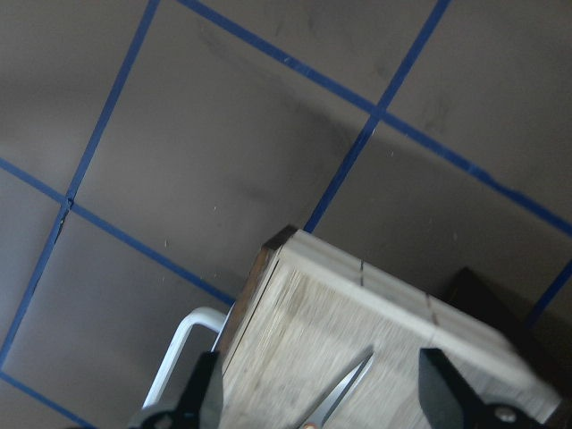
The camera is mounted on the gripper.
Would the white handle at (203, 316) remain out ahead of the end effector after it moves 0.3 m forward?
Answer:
No
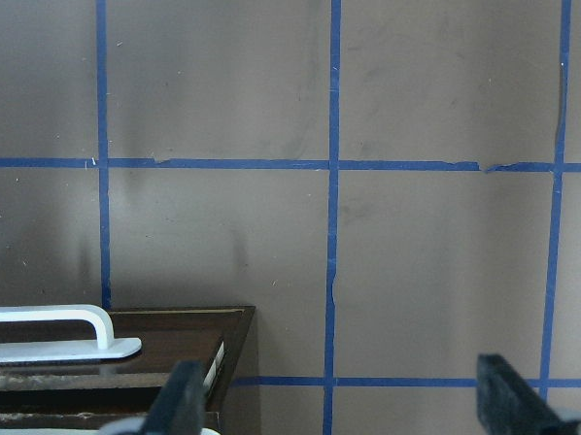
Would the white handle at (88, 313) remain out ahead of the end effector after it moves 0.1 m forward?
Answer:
Yes
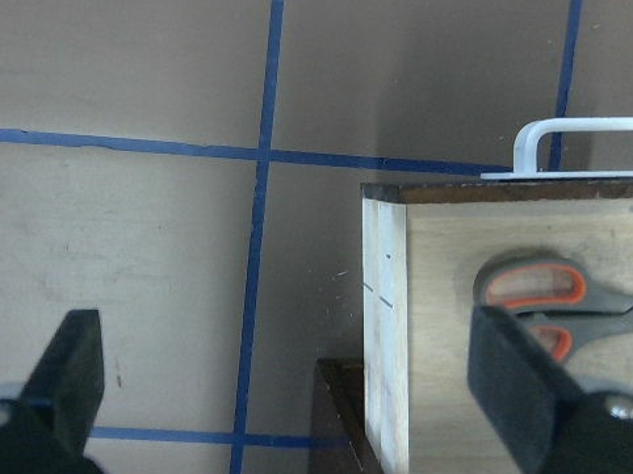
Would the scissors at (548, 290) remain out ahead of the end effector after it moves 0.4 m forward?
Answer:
No
